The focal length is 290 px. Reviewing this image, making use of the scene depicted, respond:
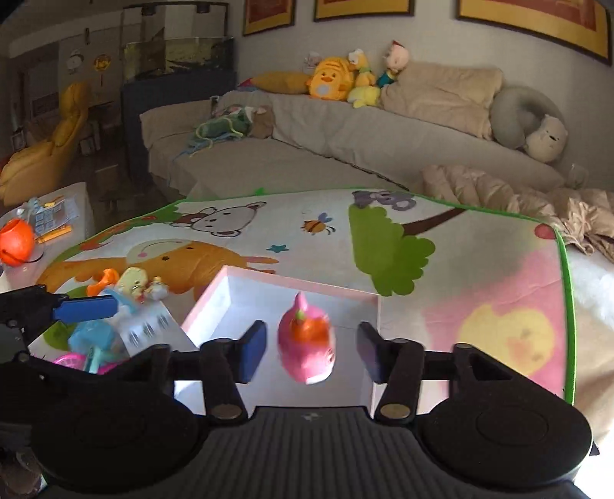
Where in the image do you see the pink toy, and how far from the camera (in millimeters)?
[307,346], 129 millimeters

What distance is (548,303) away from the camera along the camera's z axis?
24.4 centimetres

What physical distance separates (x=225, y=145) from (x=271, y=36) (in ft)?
3.52

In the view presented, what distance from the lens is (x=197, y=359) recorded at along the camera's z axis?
3.24 inches

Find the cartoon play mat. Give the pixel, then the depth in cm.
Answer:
(480, 276), 35.1 cm

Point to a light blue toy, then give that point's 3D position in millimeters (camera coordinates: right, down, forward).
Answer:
(92, 340), at (-257, 95, 252)

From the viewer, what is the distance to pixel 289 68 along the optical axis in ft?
5.23

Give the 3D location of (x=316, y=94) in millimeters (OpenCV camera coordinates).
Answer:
(26, -873, 1329)

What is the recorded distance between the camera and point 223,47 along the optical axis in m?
1.91

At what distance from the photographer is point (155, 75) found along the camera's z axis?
5.543 feet

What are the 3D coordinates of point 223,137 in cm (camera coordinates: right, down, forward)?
(-47.5, -65.4, 138.9)

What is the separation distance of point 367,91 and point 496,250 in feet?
3.32

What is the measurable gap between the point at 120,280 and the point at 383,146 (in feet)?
3.40

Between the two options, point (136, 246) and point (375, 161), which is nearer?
point (136, 246)

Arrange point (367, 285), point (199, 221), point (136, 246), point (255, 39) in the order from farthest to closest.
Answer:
point (255, 39) > point (199, 221) > point (136, 246) > point (367, 285)

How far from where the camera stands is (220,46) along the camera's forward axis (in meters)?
1.90

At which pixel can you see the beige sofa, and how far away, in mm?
(345,131), 1189 mm

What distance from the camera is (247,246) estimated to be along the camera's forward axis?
0.60 metres

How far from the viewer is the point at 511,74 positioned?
706mm

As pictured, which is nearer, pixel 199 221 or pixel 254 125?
pixel 199 221

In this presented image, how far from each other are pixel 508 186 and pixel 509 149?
0.29m
